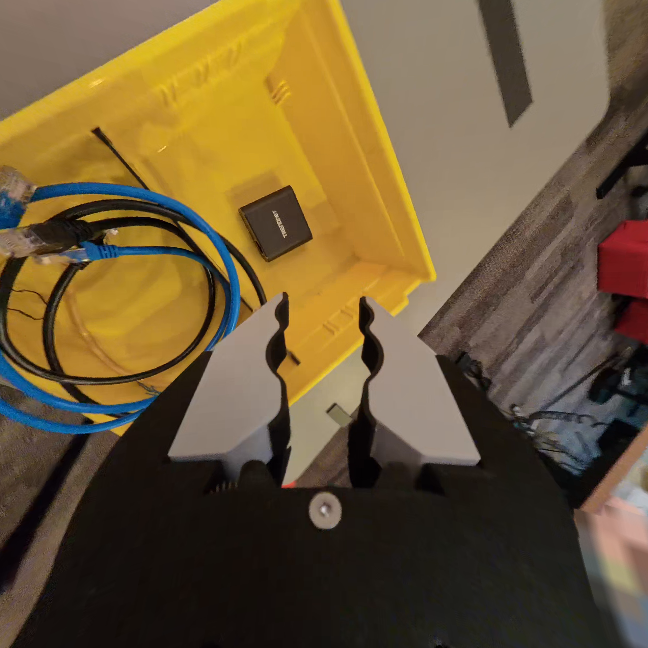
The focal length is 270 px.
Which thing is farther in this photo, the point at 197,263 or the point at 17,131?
the point at 197,263

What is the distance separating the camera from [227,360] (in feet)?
0.294

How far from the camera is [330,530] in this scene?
0.156ft

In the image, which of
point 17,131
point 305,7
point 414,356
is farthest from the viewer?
point 305,7

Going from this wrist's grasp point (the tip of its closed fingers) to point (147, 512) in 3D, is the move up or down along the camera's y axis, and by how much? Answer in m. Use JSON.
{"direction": "down", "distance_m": 0.051}

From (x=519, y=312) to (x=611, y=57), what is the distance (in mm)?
1297

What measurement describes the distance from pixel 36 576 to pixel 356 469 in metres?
1.421

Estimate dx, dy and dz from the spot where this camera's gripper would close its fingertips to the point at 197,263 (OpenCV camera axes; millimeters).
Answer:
(-117, -41, 98)

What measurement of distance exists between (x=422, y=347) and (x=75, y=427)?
0.748 feet

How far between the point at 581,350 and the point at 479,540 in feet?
10.027

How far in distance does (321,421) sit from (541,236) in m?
1.816

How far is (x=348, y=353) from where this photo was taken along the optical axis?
0.228 meters

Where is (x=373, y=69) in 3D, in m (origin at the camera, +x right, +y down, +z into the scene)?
(0.047, -0.245, 0.262)

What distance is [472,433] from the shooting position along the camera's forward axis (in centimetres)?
6.8

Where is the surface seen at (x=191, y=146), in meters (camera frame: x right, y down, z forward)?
(-0.108, -0.145, 0.221)

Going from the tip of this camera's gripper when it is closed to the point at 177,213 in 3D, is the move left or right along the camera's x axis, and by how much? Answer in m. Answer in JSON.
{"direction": "left", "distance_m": 0.089}

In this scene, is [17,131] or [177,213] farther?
[177,213]

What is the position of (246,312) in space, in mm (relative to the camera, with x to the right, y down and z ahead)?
(-82, -12, 285)

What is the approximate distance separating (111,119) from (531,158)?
490mm

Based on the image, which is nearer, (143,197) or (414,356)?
(414,356)

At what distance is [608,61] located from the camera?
1.329m

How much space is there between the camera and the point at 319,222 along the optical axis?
0.936 feet

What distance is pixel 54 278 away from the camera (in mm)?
212

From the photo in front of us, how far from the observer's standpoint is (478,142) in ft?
1.115

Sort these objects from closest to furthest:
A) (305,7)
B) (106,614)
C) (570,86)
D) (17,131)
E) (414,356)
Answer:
1. (106,614)
2. (414,356)
3. (17,131)
4. (305,7)
5. (570,86)

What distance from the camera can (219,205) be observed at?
0.243 meters

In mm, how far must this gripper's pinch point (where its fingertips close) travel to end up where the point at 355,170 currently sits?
131
